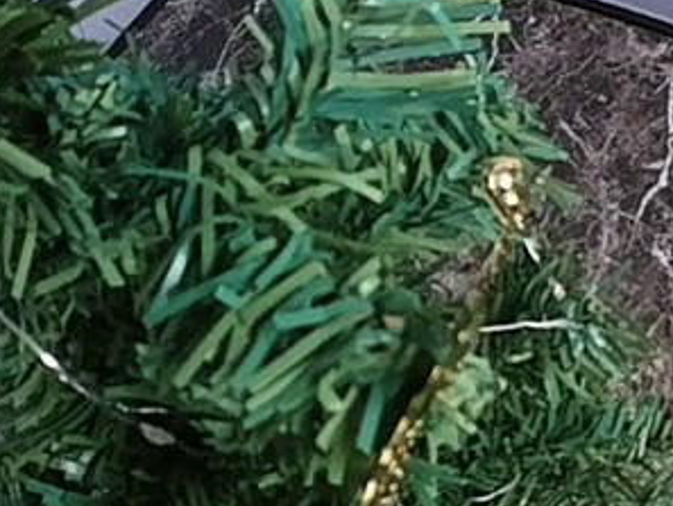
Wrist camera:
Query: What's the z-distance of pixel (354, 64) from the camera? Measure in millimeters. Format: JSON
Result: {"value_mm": 111}
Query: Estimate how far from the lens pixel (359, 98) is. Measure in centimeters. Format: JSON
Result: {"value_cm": 11}
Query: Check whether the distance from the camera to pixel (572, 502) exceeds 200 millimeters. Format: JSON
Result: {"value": true}
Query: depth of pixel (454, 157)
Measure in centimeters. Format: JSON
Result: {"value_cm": 15}
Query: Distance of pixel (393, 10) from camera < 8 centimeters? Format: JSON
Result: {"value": false}
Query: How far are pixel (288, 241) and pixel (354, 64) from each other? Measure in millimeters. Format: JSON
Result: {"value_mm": 28}
